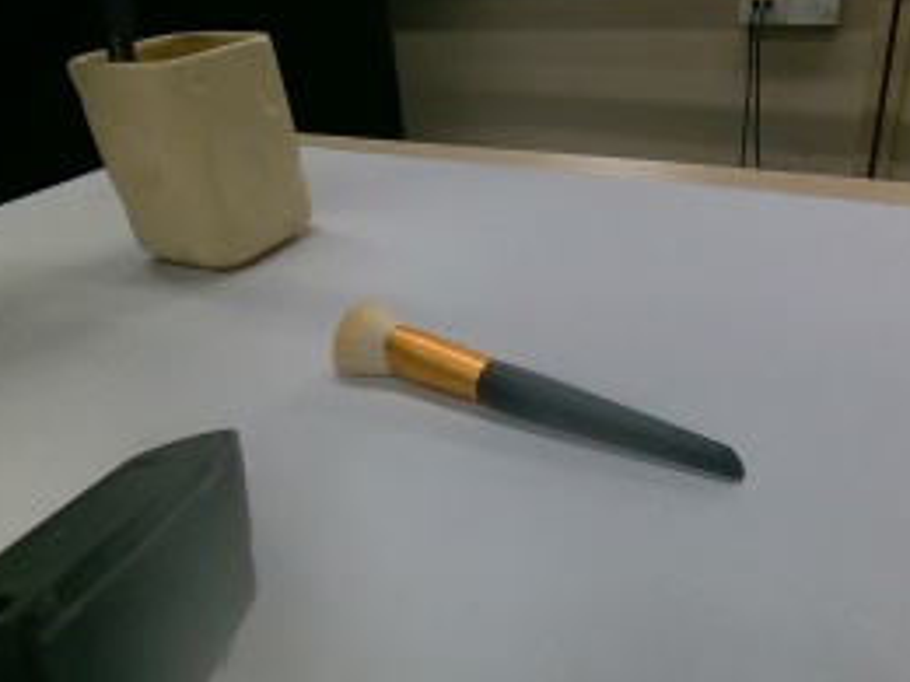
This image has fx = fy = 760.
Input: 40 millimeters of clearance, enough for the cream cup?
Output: Nope
